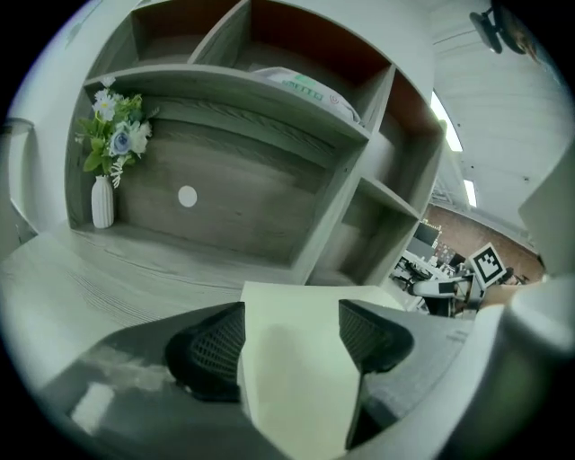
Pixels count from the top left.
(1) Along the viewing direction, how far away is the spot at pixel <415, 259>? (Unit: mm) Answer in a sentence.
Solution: The spot at pixel <415, 259> appears at a camera distance of 1633 mm.
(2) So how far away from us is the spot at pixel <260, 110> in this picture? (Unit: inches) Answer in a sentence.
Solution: The distance from the camera to the spot at pixel <260, 110> is 7.9 in.
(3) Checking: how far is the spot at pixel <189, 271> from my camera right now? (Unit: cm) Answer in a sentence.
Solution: The distance from the camera to the spot at pixel <189, 271> is 21.8 cm.
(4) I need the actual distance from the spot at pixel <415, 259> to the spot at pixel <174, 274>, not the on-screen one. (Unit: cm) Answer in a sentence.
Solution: Going straight from the spot at pixel <415, 259> to the spot at pixel <174, 274> covers 256.6 cm.
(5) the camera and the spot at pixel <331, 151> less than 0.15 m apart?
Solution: No
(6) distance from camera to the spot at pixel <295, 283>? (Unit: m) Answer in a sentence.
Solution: The estimated depth of the spot at pixel <295, 283> from the camera is 0.312 m.
